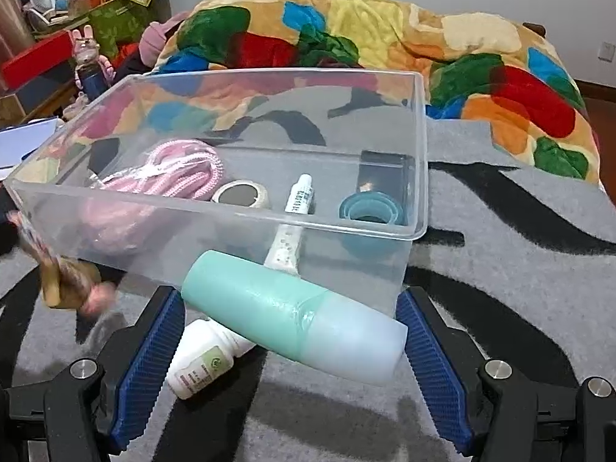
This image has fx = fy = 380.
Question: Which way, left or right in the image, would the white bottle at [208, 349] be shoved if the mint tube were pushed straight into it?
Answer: Left.

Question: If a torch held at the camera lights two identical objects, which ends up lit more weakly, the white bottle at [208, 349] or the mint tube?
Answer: The white bottle.

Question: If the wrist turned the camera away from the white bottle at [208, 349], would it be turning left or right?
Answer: Right.

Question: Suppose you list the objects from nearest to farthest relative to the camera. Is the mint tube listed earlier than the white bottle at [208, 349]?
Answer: Yes.

